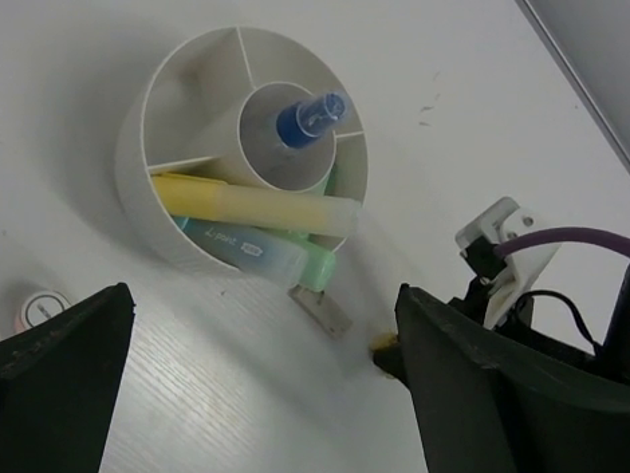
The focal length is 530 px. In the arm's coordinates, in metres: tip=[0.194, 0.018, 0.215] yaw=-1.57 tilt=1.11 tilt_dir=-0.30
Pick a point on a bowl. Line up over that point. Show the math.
Bowl: at (141, 140)
Going straight down, the gripper lands at: (101, 310)
Gap right in the picture ≈ -0.004 m
Gap up in the picture ≈ 0.082 m
Picture right, in the arm's axes = (cos(yaw), sin(yaw)) = (cos(-1.57), sin(-1.57)) = (0.001, -1.000)
Picture up, in the arm's axes = (-sin(yaw), cos(yaw)) = (1.000, 0.001)
Move = gap right · picture right + gap up · picture up = -0.004 · (0.001, -1.000) + 0.082 · (1.000, 0.001) = (0.082, 0.004) m
Target = tip + move = (0.194, 0.018) + (0.082, 0.004) = (0.276, 0.022) m
Length of the move = √(0.082² + 0.004²) = 0.082 m
Already lined up (within 0.02 m)? 0.082 ≥ 0.02, so no
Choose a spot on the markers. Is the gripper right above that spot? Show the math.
Markers: at (254, 208)
Going straight down, the gripper lands at: (101, 310)
Gap right in the picture ≈ 0.050 m
Gap up in the picture ≈ 0.050 m
Picture right, in the arm's axes = (cos(yaw), sin(yaw)) = (cos(-1.57), sin(-1.57)) = (0.001, -1.000)
Picture up, in the arm's axes = (-sin(yaw), cos(yaw)) = (1.000, 0.001)
Move = gap right · picture right + gap up · picture up = 0.050 · (0.001, -1.000) + 0.050 · (1.000, 0.001) = (0.050, -0.050) m
Target = tip + move = (0.194, 0.018) + (0.050, -0.050) = (0.244, -0.032) m
Length of the move = √(0.050² + (-0.050)²) = 0.071 m
Lined up (within 0.02 m)? 0.071 ≥ 0.02, so no
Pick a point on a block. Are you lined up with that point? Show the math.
Block: at (322, 310)
Going straight down, the gripper lands at: (101, 310)
Gap right in the picture ≈ 0.162 m
Gap up in the picture ≈ 0.000 m
Picture right, in the arm's axes = (cos(yaw), sin(yaw)) = (cos(-1.57), sin(-1.57)) = (0.001, -1.000)
Picture up, in the arm's axes = (-sin(yaw), cos(yaw)) = (1.000, 0.001)
Move = gap right · picture right + gap up · picture up = 0.162 · (0.001, -1.000) + 0.000 · (1.000, 0.001) = (0.000, -0.162) m
Target = tip + move = (0.194, 0.018) + (0.000, -0.162) = (0.194, -0.144) m
Length of the move = √(0.000² + (-0.162)²) = 0.162 m
Lined up (within 0.02 m)? 0.162 ≥ 0.02, so no
